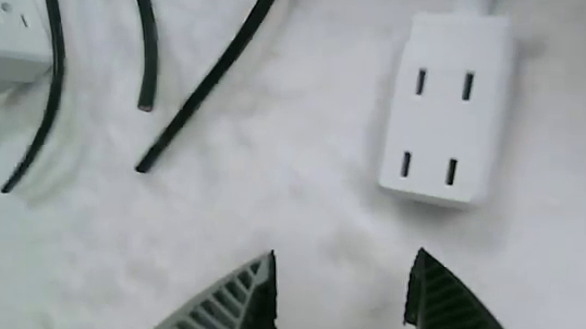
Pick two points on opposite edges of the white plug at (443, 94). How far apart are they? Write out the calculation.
True size ≈ 2.9 cm
Edge pixels: (395, 86), (507, 106)
Apparent size = √((507 - 395)² + (106 - 86)²) = 114 px
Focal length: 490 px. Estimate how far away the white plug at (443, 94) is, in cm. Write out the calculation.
Distance = focal length × true size / apparent size = 490 × 2.9 / 114 = 12.5 cm
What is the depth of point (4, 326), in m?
0.245
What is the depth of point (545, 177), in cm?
13.0
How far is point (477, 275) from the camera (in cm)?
13.9
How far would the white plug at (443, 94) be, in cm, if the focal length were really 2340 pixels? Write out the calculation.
Distance = focal length × true size / apparent size = 2340 × 2.9 / 114 = 59.5 cm
